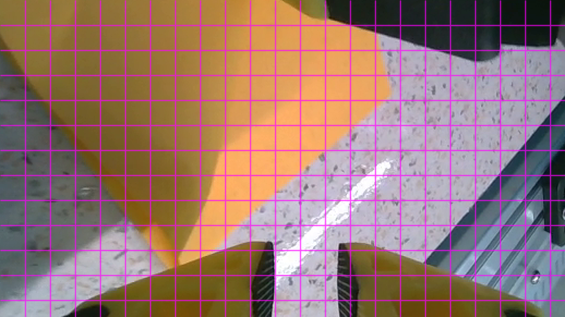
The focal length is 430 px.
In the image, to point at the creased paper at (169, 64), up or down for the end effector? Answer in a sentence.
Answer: Go up to aim at the creased paper at (169, 64).
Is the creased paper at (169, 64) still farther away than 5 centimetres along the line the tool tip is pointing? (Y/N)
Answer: N.
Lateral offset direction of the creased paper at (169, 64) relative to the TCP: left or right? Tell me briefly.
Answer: Confirmed: left.
